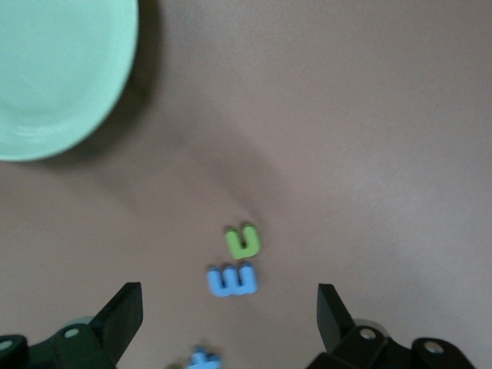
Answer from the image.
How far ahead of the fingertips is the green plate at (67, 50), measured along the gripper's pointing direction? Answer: approximately 5.9 cm
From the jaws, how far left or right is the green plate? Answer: 11.8 cm left
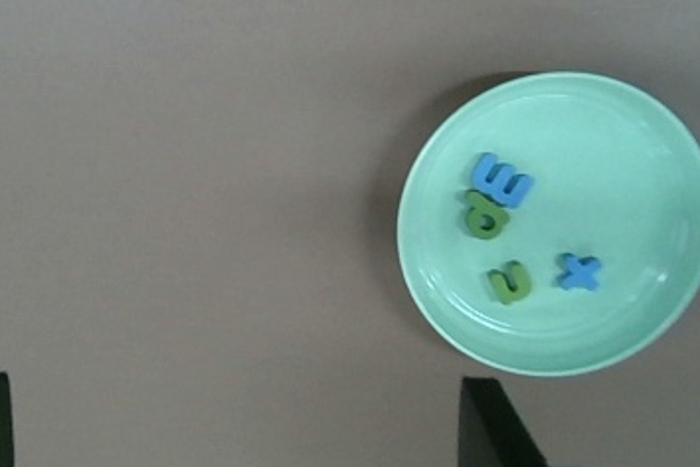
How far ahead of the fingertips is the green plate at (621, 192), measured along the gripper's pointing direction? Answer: approximately 33.7 cm
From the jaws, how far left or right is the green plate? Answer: 23.1 cm right
